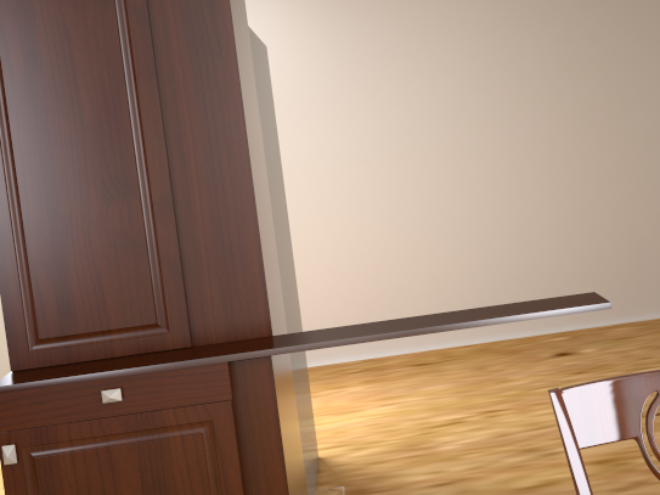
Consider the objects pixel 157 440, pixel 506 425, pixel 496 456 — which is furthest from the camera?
pixel 506 425

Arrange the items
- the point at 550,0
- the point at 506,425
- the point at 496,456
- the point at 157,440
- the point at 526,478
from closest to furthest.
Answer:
the point at 157,440
the point at 526,478
the point at 496,456
the point at 506,425
the point at 550,0

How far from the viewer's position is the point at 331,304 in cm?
652

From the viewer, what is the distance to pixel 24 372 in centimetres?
311

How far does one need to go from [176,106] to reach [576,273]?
396 cm

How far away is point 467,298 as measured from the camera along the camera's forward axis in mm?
6510

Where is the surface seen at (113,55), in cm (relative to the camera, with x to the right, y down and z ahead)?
(-60, -54, 304)

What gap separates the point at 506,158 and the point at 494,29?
782 mm

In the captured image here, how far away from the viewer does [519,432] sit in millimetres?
4609

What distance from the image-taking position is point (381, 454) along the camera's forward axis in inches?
181

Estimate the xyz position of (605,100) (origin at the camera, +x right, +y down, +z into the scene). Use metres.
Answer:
(1.68, -0.89, 6.37)

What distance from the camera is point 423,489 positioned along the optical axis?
4090 millimetres

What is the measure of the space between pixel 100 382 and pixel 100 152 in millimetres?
631

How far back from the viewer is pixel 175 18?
10.0 feet

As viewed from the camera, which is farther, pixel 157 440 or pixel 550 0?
pixel 550 0

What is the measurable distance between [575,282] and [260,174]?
11.7 feet

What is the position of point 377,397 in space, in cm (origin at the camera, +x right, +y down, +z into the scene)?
(25, 76, 557)

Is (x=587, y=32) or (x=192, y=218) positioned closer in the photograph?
(x=192, y=218)

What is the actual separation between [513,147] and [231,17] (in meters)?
3.64

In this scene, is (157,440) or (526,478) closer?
(157,440)

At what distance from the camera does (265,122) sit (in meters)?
3.91

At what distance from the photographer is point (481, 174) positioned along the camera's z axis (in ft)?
21.1

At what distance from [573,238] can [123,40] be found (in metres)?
4.03
